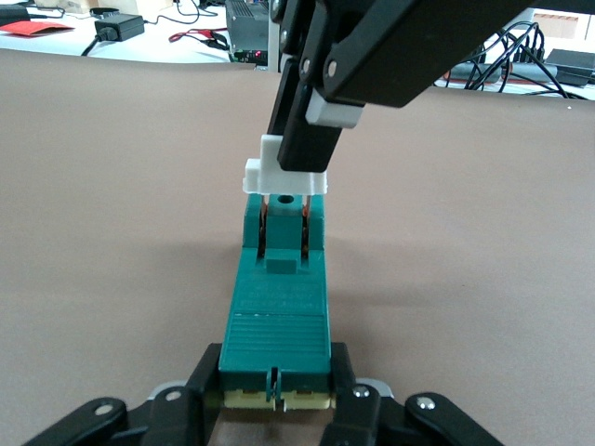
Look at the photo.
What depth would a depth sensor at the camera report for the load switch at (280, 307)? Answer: 15.3 cm, roughly.
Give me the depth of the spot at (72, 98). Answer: Maybe 40.1 cm.
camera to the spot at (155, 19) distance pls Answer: Its depth is about 82.8 cm.
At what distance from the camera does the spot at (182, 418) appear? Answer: That's 9.9 cm.
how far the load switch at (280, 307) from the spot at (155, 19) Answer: Approximately 91.1 cm.
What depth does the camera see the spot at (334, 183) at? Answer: Approximately 29.9 cm.
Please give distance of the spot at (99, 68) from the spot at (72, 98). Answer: Just about 12.5 cm.
